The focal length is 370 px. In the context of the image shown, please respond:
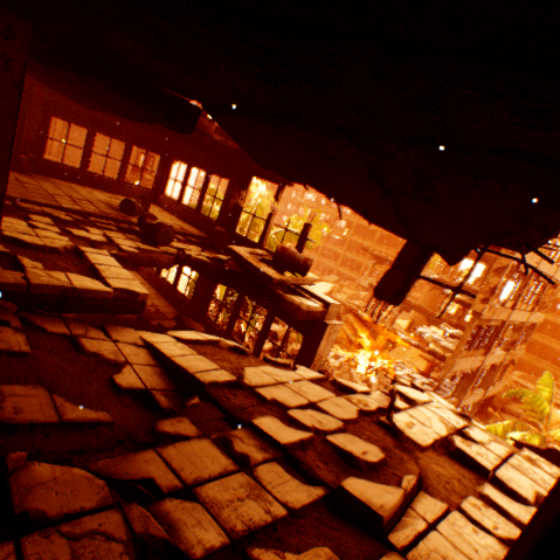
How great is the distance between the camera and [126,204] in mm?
10674

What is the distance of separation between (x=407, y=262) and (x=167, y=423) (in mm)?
3991

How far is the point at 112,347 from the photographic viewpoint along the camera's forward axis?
15.5 ft

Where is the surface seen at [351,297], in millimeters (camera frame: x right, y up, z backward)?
(8589, -2220, -47158)

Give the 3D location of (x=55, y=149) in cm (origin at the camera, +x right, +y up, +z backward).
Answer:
(-1459, 847, -2332)

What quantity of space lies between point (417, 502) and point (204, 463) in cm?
190

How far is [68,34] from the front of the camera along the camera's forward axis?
378 centimetres

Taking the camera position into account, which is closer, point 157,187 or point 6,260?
point 6,260

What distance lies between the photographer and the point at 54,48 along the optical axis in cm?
415

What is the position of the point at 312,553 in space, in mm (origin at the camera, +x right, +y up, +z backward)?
(203, -1768, -2385)

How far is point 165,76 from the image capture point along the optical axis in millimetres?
3959

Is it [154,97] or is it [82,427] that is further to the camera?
[154,97]

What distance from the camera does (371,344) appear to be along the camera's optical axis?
37.5 m

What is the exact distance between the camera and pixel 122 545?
1937 millimetres

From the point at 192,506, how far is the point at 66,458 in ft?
3.55

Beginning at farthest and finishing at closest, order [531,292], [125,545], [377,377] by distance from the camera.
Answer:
[377,377] > [531,292] > [125,545]

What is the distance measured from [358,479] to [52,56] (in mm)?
5869

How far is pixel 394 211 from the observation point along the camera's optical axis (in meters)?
4.67

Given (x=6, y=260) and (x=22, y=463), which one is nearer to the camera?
(x=22, y=463)

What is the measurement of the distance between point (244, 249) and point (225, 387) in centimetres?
534

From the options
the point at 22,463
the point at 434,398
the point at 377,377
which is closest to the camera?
the point at 22,463

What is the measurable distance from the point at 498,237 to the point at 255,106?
2729 millimetres

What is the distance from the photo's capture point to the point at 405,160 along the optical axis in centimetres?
344
